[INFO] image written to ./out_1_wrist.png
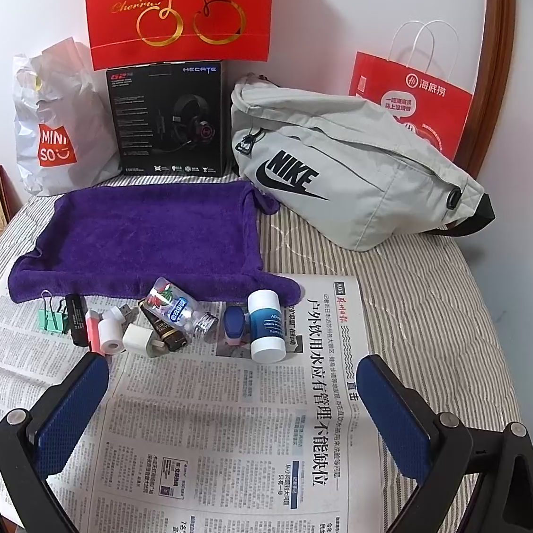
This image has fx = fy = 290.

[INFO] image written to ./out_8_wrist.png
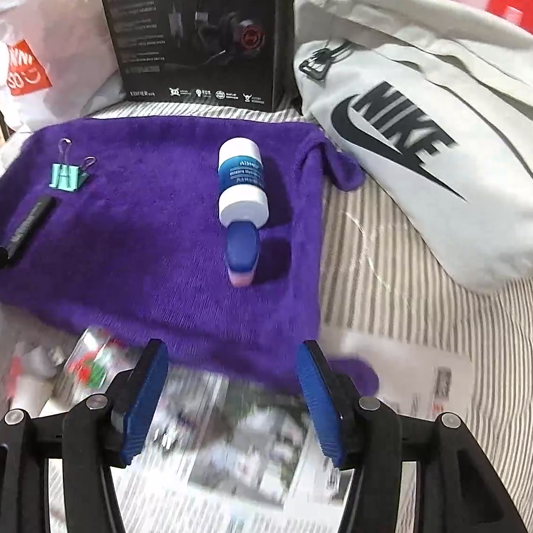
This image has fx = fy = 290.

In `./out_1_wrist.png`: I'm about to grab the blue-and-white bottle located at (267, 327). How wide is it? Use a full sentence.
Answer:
In reality, the blue-and-white bottle located at (267, 327) is 34 mm wide.
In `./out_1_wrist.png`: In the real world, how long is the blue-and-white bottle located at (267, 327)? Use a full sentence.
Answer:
The length of the blue-and-white bottle located at (267, 327) is about 81 mm.
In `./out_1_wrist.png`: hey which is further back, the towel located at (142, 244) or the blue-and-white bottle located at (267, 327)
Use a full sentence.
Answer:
Seen from the camera, of the towel located at (142, 244) and the blue-and-white bottle located at (267, 327) the further one is the towel.
